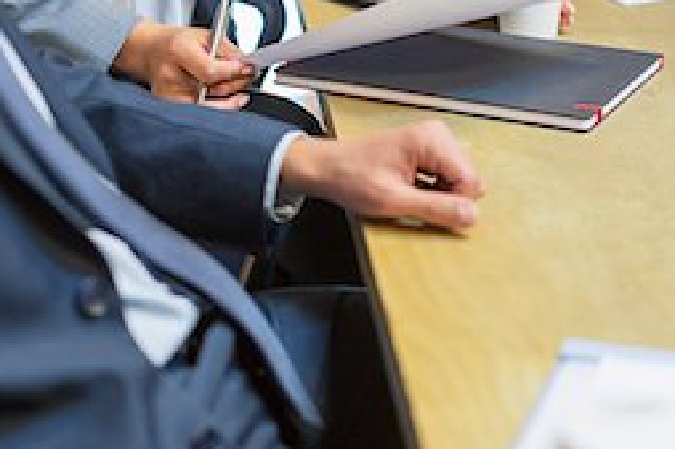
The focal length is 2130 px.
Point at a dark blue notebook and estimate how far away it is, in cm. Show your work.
Position in the image: (484, 75)
Endpoints: (283, 67), (649, 78)
Size in the image = √((649 - 283)² + (78 - 67)²) = 366 px
Actual size ≈ 26.3 cm
Distance from the camera = focal length × actual size / size in the image = 2130 × 26.3 / 366 = 153.1 cm
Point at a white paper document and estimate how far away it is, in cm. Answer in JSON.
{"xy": [413, 14], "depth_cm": 150.7}
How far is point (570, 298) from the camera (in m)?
1.221
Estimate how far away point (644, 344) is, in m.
1.177
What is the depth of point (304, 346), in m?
1.389
